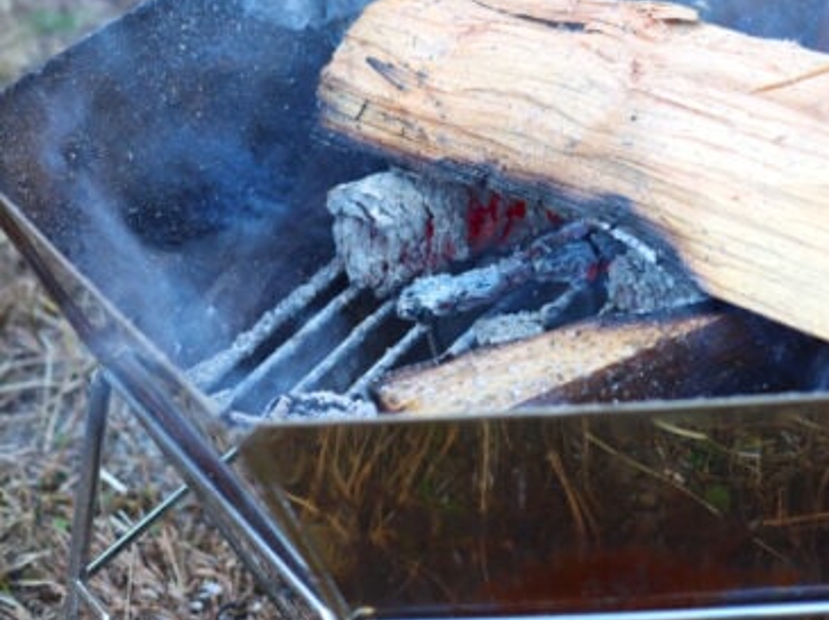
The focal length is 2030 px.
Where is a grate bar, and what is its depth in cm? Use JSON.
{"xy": [264, 328], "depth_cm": 97.5}
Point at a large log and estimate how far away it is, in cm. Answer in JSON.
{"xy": [689, 139], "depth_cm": 90.0}
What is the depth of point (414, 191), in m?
0.996
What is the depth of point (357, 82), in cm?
99.9
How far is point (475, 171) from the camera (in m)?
0.962
